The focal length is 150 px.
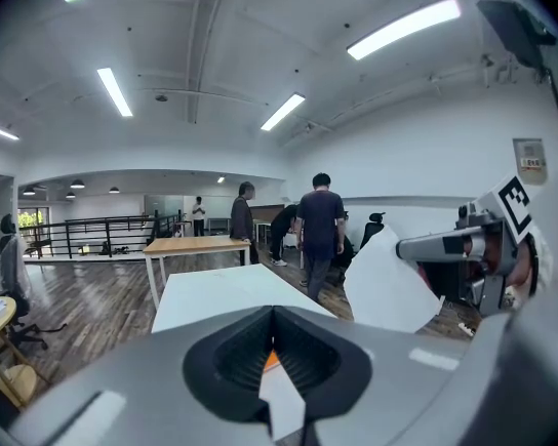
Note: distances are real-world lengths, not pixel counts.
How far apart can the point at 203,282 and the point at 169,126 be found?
11.966 feet

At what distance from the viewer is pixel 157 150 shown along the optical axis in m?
2.552

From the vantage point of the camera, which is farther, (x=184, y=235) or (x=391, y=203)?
(x=184, y=235)

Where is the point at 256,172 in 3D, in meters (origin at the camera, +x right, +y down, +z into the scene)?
(-0.535, -1.248, 3.708)

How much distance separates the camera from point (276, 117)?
2257 millimetres

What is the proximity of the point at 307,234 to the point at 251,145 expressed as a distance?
3020 mm

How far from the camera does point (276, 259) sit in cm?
299.9

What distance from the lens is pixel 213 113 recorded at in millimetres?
2683

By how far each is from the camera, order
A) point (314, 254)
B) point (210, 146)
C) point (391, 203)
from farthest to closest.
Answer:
point (210, 146) → point (391, 203) → point (314, 254)

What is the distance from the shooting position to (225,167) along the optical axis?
3.319 m

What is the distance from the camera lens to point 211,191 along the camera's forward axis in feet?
16.984

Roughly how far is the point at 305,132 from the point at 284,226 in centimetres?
209.4

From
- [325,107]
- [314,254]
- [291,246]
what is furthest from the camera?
[291,246]

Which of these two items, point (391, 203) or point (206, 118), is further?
point (206, 118)

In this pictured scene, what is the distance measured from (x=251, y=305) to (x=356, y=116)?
3.298 meters

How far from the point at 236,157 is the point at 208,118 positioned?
1.076 meters

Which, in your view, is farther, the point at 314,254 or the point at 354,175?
the point at 354,175

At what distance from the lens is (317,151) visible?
3320mm

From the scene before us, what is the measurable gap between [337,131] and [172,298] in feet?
11.683

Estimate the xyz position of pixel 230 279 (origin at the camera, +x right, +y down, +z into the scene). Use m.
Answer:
(-0.252, 0.292, 0.744)

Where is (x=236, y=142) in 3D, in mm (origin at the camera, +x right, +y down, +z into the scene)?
(-988, -1944, 3388)

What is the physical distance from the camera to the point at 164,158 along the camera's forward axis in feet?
8.699

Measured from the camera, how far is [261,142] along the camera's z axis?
368.5 centimetres
